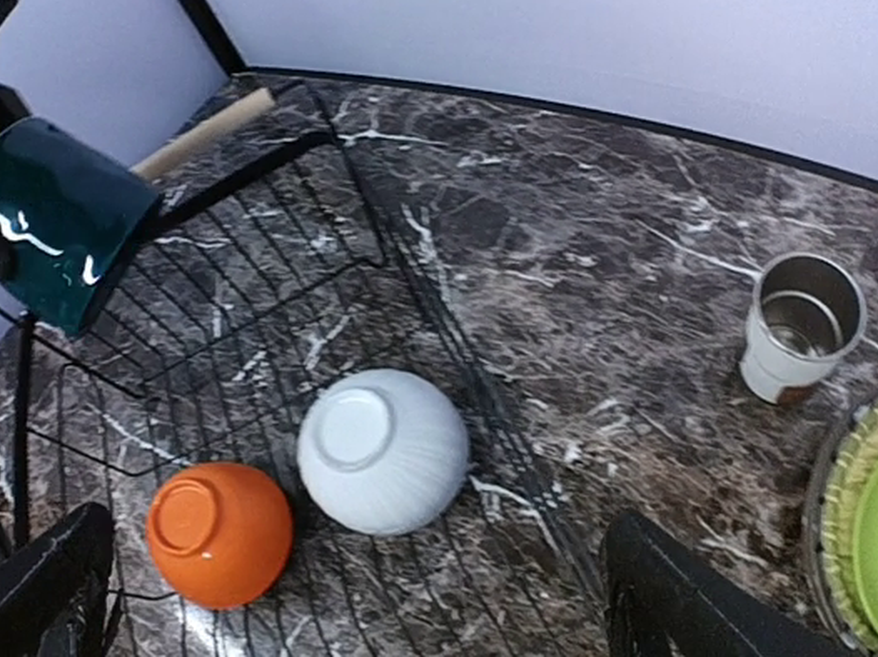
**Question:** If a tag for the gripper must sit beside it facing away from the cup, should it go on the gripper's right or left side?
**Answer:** Left.

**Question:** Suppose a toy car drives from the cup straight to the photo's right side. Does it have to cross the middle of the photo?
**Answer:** No.

